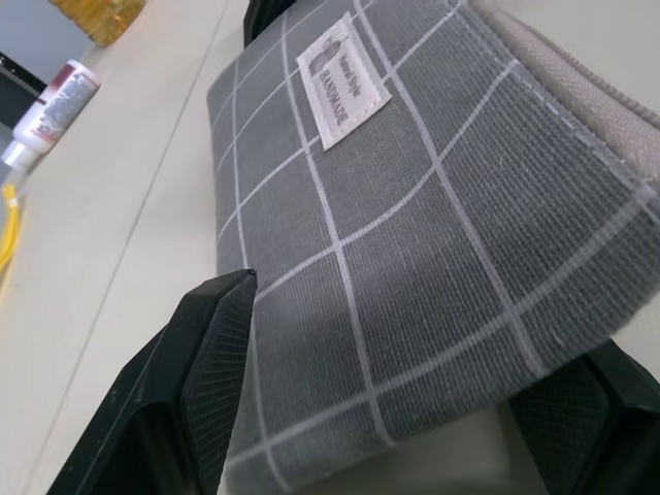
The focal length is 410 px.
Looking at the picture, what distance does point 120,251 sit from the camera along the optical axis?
9.40 inches

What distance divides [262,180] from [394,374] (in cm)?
8.4

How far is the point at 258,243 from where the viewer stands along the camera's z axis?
12.3cm

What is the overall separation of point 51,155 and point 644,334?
55.7 cm

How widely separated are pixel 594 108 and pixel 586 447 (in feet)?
0.177

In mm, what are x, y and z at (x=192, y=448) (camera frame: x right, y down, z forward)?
(-21, 31, 63)

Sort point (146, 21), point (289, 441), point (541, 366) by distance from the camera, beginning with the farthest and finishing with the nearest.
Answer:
point (146, 21) → point (289, 441) → point (541, 366)

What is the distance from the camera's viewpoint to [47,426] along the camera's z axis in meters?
0.188

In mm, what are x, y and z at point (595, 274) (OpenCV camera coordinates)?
(38, 4, 58)

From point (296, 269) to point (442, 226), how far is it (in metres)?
0.042

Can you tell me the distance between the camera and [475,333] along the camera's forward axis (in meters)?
0.068

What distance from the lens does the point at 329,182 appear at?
113 millimetres

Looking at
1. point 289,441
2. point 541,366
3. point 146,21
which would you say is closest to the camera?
point 541,366

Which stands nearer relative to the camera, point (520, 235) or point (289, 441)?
point (520, 235)

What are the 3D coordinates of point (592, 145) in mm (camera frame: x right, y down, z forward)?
(40, -16, 61)

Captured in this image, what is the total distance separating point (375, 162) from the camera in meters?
0.102

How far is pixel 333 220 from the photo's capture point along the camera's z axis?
0.105m

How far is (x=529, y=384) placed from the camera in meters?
0.063

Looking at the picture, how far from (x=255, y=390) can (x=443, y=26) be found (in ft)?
0.331

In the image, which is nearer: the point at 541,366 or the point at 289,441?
the point at 541,366

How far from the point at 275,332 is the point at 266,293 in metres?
0.011

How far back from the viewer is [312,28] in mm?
154

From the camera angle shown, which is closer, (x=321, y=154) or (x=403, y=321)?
(x=403, y=321)
